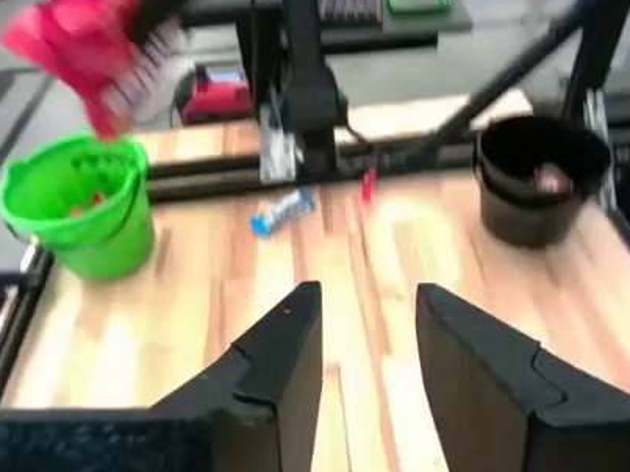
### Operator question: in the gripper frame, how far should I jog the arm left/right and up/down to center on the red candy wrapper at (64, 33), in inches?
left: 4.0 in and up: 2.2 in

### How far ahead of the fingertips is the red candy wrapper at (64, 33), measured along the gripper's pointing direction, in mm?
90 mm

